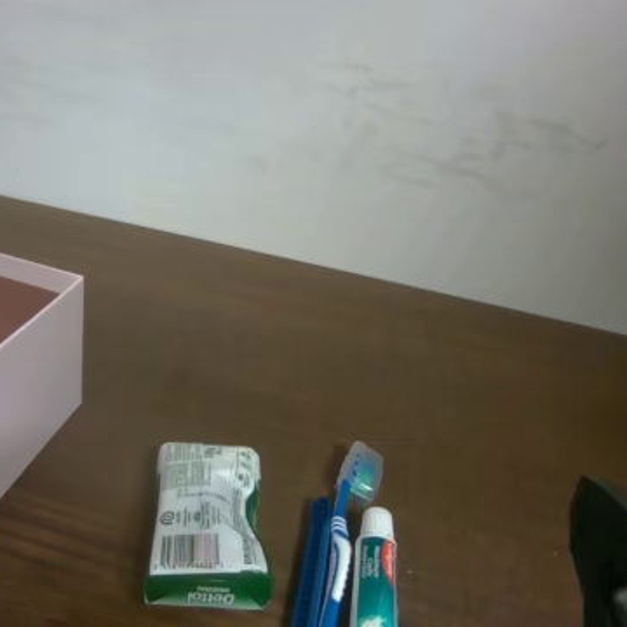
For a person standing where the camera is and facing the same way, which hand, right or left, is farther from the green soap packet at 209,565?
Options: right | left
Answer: right
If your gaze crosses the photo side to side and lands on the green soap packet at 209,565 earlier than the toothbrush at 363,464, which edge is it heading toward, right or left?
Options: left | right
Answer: right
